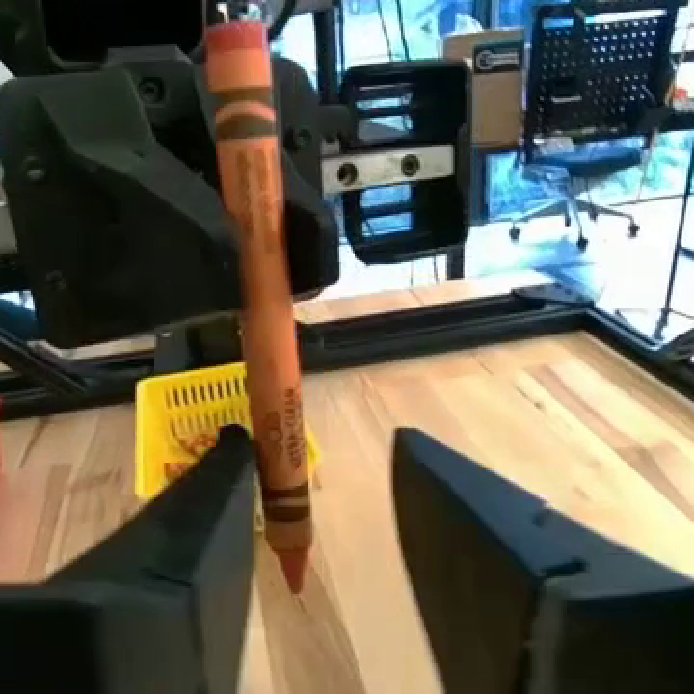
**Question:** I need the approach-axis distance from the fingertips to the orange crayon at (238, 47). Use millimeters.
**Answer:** 6mm

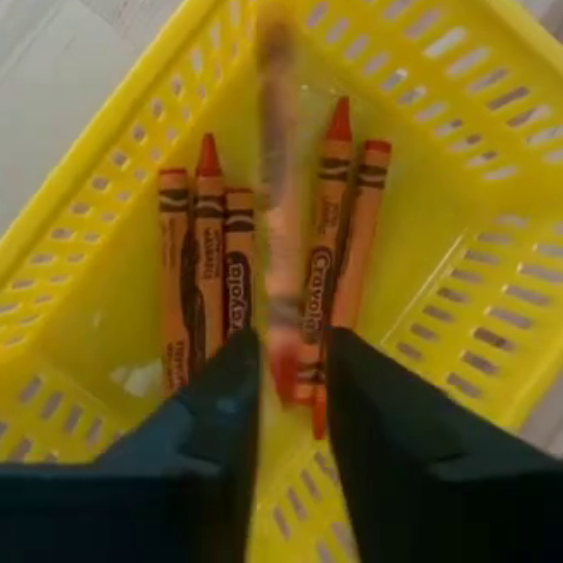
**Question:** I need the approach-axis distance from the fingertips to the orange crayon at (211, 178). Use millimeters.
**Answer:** 60mm

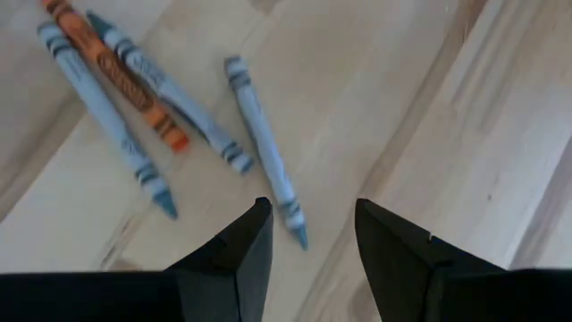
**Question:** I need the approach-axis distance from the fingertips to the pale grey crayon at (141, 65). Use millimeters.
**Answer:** 30mm

